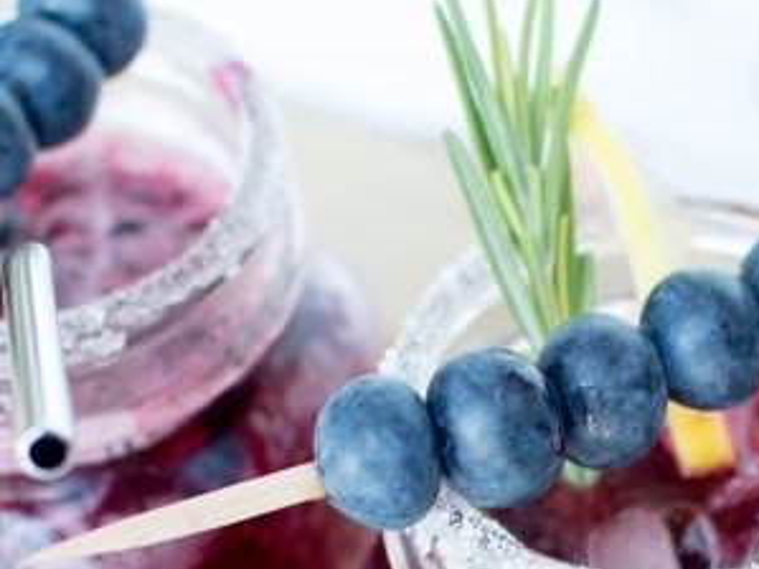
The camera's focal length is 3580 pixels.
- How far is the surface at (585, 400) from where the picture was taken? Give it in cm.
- 41.6 cm
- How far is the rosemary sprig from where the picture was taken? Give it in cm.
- 44.5 cm
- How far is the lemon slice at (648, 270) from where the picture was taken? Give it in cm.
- 44.5 cm
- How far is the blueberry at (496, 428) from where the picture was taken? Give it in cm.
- 40.8 cm
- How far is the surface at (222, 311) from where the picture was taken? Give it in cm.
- 46.9 cm
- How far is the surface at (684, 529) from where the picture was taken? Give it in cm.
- 45.4 cm
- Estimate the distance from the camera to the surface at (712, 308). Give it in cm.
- 42.1 cm
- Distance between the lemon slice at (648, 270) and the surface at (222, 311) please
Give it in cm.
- 6.1 cm
